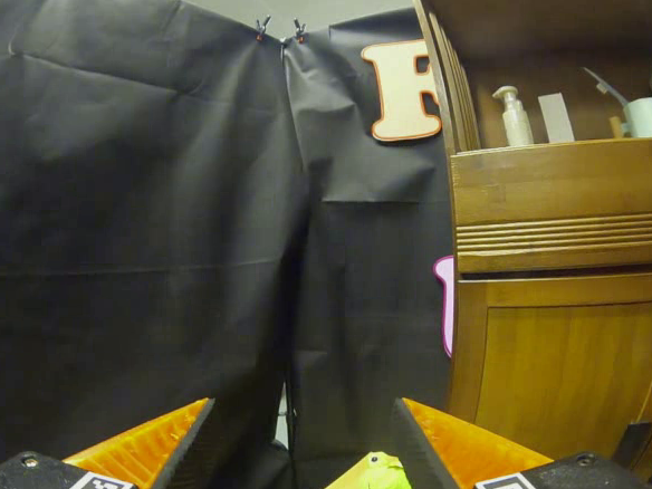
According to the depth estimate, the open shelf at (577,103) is 0.593 metres from the camera.
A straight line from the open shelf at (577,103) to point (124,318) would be 0.995 metres long.
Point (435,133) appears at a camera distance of 0.866 metres.
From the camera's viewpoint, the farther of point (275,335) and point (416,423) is point (275,335).
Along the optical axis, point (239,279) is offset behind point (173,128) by 0.095 metres.
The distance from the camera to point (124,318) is 0.456 metres.
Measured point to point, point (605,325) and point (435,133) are 0.715 metres apart.
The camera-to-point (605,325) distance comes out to 0.294 metres.
